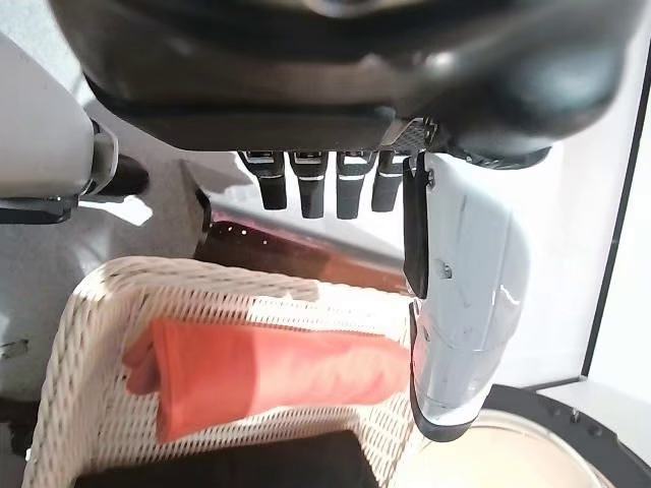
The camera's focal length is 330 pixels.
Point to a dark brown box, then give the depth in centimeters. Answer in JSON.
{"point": [294, 238], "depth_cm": 29.1}
